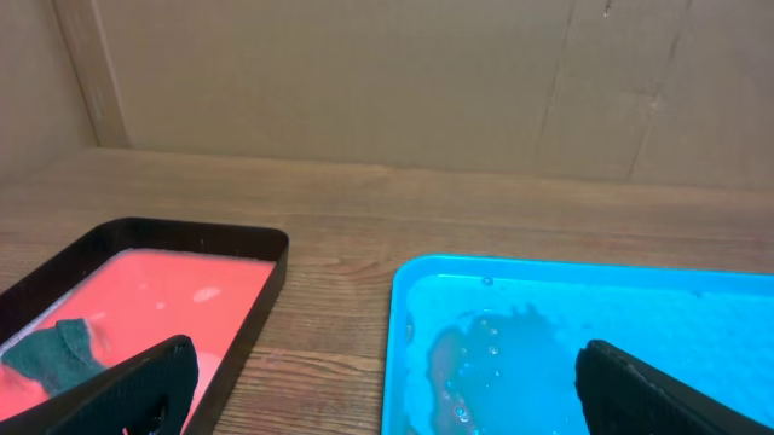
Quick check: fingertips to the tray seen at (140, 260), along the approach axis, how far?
Approx. 248 mm.

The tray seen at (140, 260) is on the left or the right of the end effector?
Going by the photo, left.

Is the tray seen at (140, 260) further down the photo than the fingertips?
No.

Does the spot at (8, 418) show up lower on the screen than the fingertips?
Yes.

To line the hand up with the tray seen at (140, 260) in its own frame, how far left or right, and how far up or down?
The gripper should go 238 mm to the left and 129 mm down.

